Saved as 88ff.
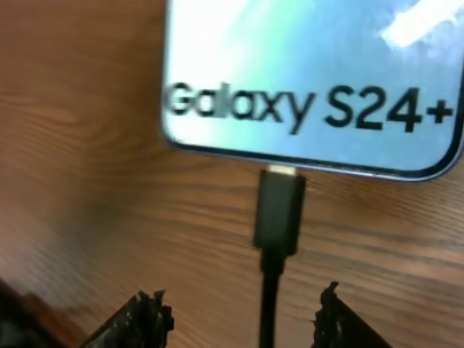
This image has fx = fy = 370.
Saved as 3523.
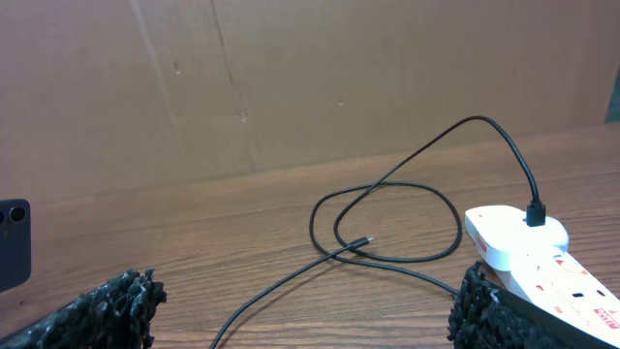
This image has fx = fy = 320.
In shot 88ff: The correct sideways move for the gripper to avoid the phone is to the left.
